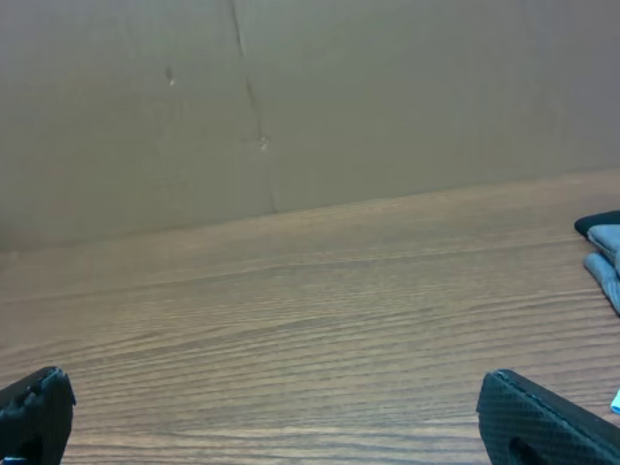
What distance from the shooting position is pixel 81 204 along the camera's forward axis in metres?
0.65

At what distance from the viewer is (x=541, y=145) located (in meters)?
0.59

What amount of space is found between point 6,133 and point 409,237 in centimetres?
57.9

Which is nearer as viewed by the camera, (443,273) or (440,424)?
(440,424)

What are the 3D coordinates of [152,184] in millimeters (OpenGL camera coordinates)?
(-233, 71, -628)

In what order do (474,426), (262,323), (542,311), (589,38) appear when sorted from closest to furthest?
(474,426), (542,311), (262,323), (589,38)

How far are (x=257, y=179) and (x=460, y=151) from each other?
0.912ft

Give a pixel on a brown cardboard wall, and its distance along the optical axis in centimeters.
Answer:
(252, 100), 56.7 centimeters

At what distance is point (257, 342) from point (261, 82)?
1.097 feet

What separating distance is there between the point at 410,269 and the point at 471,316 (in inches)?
3.65

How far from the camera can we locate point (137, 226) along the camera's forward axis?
663mm

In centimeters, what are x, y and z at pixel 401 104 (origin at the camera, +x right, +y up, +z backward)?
(11.6, 16.4, -56.8)

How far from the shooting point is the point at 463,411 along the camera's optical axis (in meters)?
0.30

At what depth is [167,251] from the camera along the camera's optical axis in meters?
0.59

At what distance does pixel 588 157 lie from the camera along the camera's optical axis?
1.957 feet

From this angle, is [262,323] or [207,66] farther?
[207,66]

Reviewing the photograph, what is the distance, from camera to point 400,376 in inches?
13.13

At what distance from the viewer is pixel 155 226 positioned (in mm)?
662
